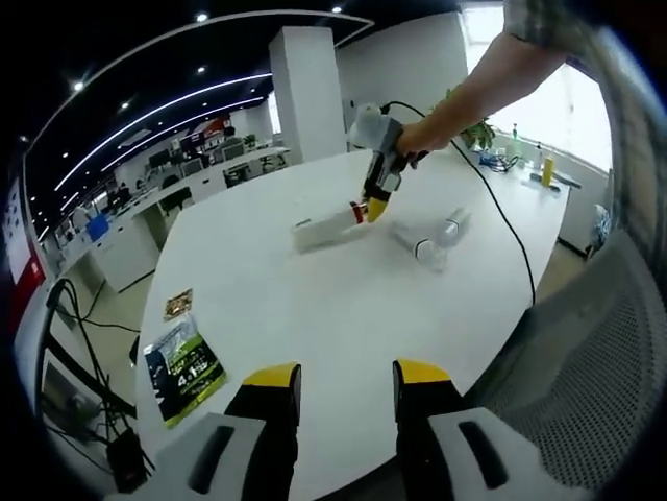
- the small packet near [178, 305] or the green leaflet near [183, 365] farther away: the small packet
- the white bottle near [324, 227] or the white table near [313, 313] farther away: the white bottle
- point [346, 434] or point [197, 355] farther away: point [197, 355]
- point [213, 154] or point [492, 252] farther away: point [213, 154]
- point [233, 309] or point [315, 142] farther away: point [315, 142]
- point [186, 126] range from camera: 3.740m
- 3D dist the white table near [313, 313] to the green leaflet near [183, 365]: 0.188m
